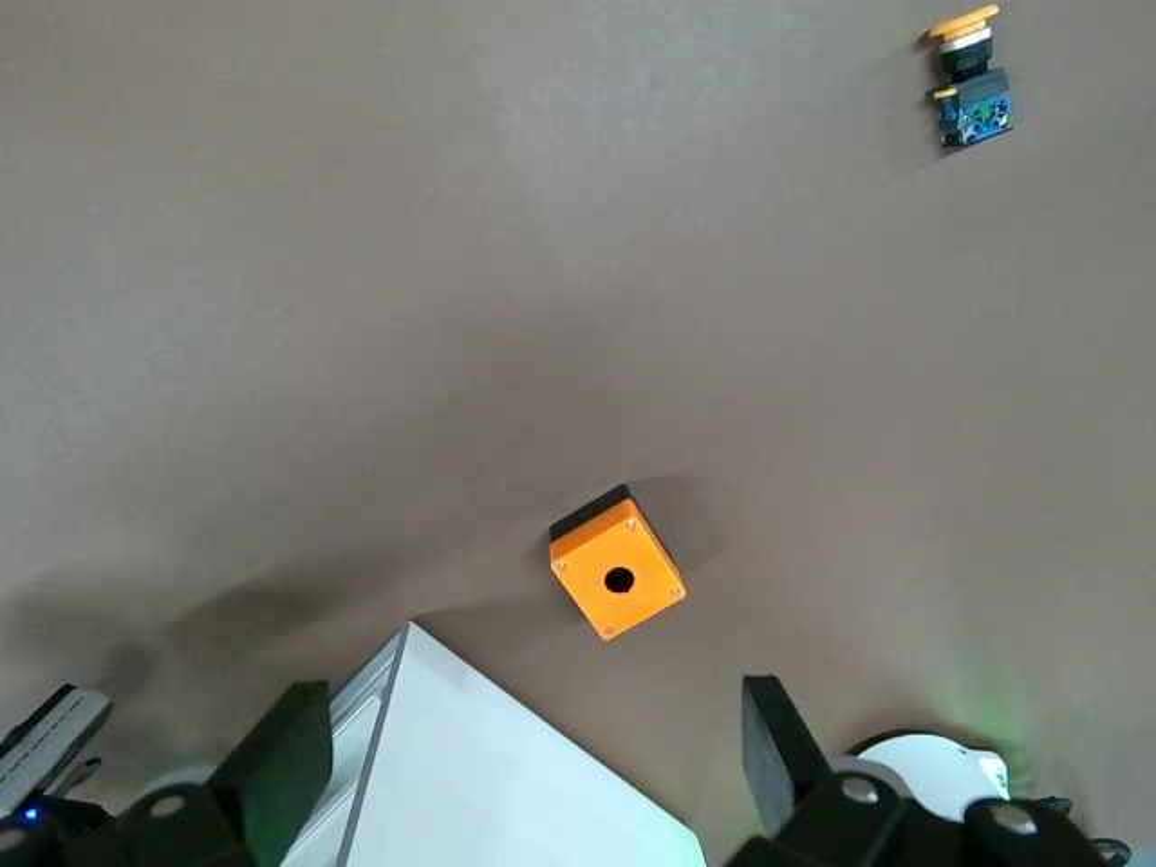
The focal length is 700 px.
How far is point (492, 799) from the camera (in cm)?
47.3
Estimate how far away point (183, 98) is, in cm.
44.8
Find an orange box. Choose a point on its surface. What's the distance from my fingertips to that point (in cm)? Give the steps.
Where the fingertips would meet: pixel (535, 691), depth: about 16.4 cm
Orange box: pixel (611, 564), depth: about 50.1 cm
Ahead = object depth - fingertip depth = 50.1 - 16.4 = 33.7 cm
Right of the fingertips: about 3.2 cm
Down from the fingertips: about 3.2 cm
Distance = sqrt(ahead^2 + right^2 + down^2) = sqrt(33.7^2 + 3.2^2 + 3.2^2) = 34.0 cm
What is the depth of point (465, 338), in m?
0.51
